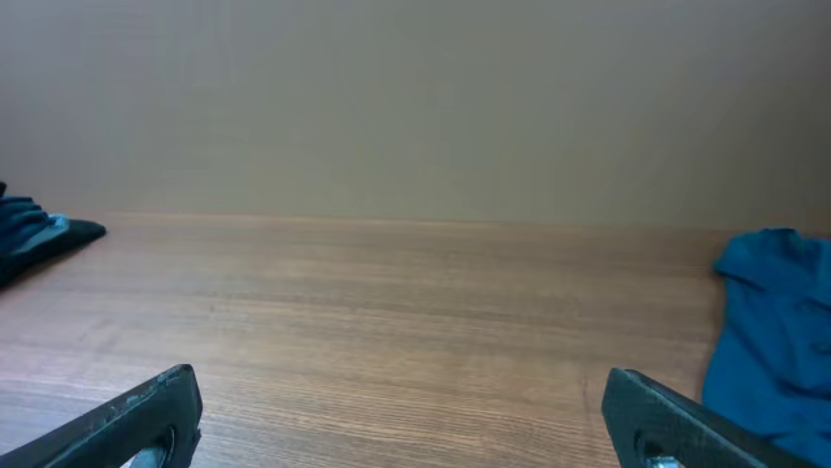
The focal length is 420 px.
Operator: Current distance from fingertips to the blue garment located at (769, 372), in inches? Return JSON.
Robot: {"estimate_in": 14.1}
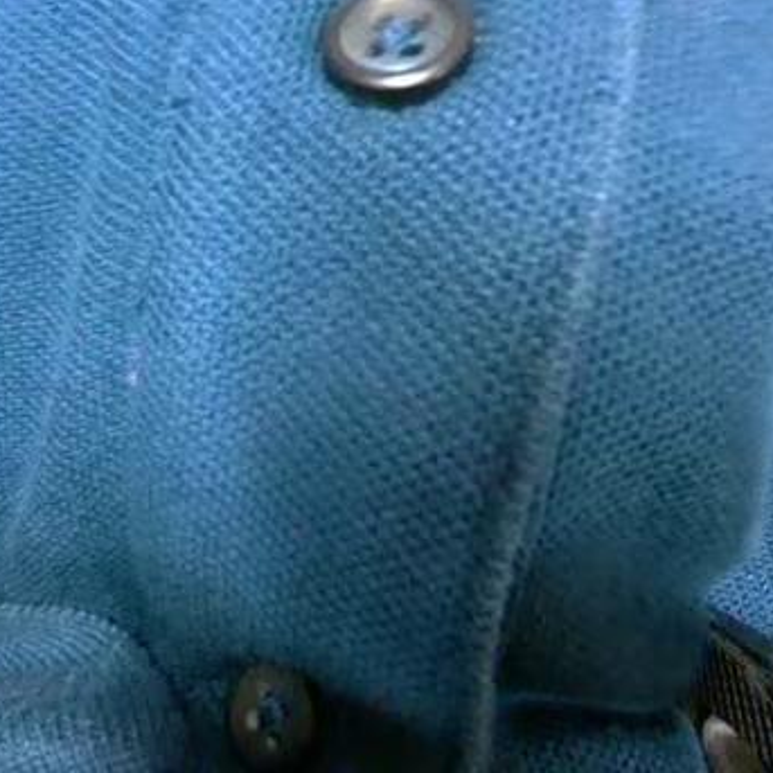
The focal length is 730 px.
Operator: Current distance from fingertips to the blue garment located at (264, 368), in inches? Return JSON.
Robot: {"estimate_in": 1.6}
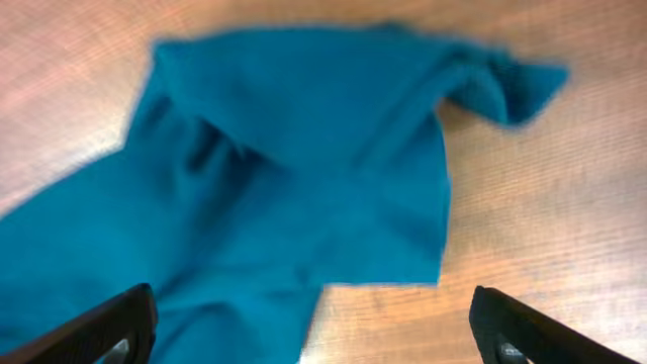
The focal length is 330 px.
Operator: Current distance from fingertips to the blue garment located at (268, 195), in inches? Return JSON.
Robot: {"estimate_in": 4.1}
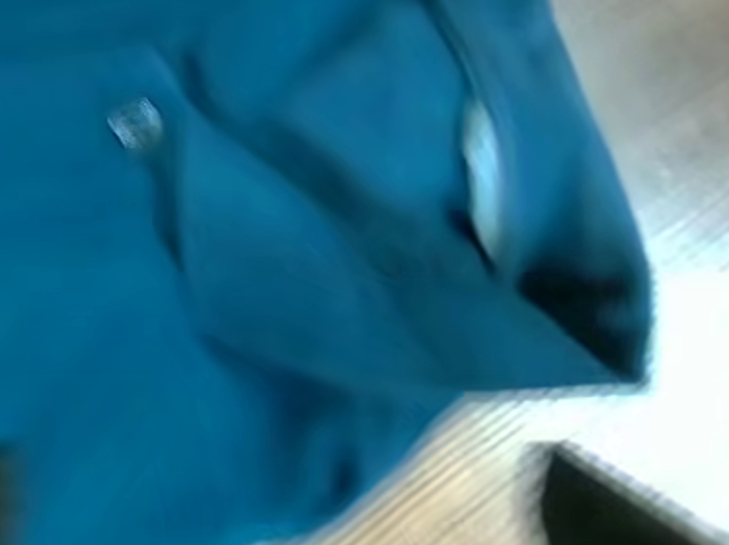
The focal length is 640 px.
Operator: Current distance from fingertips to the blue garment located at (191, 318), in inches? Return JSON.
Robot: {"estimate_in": 5.6}
